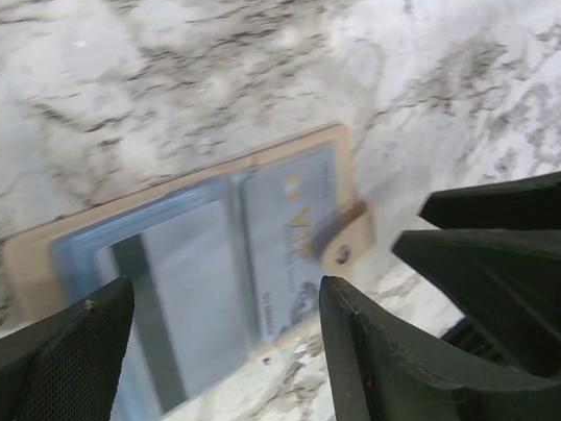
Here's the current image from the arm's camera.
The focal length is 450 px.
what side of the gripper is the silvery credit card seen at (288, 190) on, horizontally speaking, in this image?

Right

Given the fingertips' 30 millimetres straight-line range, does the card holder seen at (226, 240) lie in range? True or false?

False

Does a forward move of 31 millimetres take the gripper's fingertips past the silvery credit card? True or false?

False

